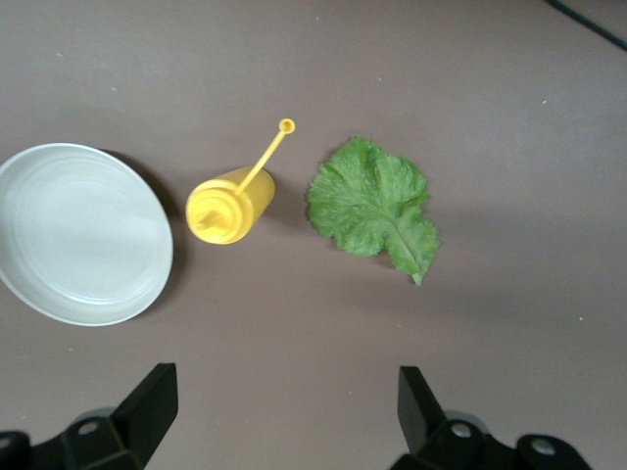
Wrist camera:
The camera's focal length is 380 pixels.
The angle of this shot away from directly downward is 14 deg.
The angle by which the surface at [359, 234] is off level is 34 deg.
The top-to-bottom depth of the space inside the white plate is 2 cm.
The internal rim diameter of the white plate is 19 cm.
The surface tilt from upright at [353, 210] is 85 deg.
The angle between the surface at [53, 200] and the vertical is 86 deg.
